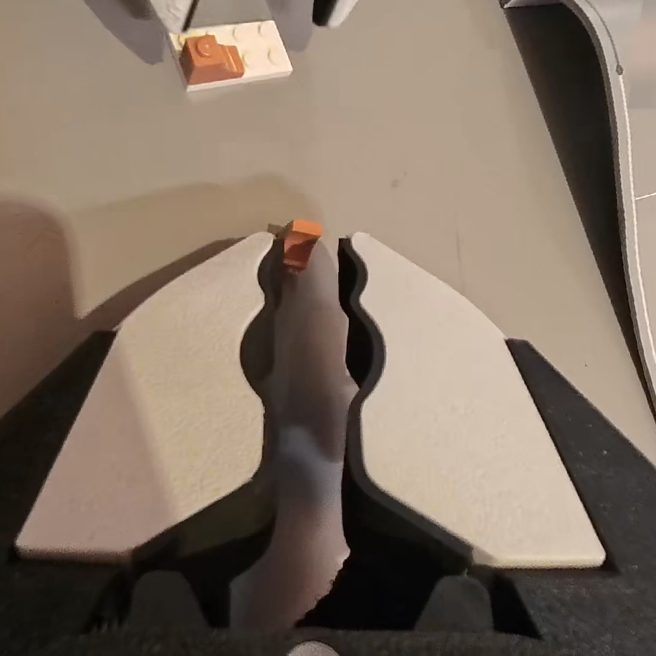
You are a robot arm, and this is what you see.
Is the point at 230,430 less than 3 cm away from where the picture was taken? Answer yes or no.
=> No.
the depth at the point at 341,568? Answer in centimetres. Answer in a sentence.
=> From where the picture was taken, the point at 341,568 is about 15.0 cm away.
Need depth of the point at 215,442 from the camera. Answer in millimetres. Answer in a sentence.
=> Looking through the camera, the point at 215,442 is about 78 mm away.
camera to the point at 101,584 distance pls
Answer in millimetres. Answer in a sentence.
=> Measured from the camera, the point at 101,584 is 63 mm away.
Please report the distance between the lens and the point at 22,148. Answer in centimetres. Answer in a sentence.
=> The range from the camera to the point at 22,148 is 13.1 cm.
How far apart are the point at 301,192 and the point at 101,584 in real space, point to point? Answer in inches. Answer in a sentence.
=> The 3D distance between the point at 301,192 and the point at 101,584 comes to 4.7 in.
